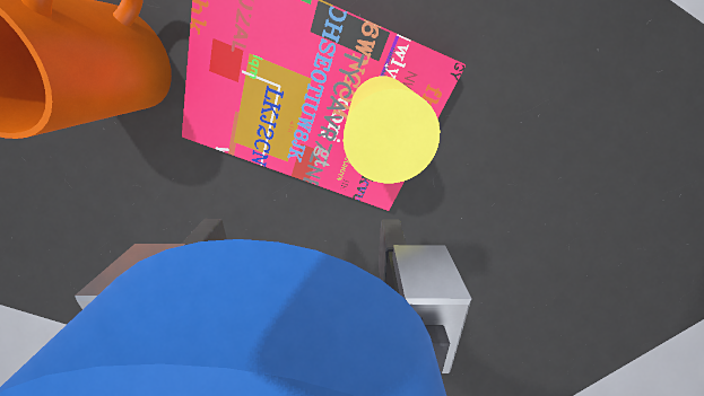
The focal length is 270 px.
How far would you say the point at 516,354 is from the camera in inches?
14.38

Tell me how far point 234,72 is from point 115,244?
25.8 cm

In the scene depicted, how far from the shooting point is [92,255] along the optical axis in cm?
31.1

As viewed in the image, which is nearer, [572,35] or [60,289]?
[572,35]

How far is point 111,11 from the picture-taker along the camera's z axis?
0.573ft

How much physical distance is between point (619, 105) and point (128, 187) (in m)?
0.443

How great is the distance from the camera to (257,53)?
18.5cm

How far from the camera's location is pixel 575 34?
19.4 centimetres

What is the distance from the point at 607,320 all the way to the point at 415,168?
14.74 inches

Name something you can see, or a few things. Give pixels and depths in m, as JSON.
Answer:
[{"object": "mug", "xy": [71, 62], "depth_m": 0.139}, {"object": "book", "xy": [296, 84], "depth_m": 0.193}, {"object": "cylinder", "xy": [390, 131], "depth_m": 0.125}]

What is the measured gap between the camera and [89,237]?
29.8 centimetres

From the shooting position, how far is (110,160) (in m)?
0.253

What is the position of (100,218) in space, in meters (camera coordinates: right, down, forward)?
(-0.272, 0.021, 0.285)

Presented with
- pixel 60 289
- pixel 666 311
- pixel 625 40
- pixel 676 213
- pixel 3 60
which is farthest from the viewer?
pixel 60 289

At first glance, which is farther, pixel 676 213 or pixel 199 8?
pixel 676 213

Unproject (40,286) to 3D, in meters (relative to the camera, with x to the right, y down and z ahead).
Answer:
(-0.401, 0.113, 0.339)

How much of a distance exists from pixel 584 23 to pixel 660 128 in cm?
11.4

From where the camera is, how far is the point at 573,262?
28.9 cm
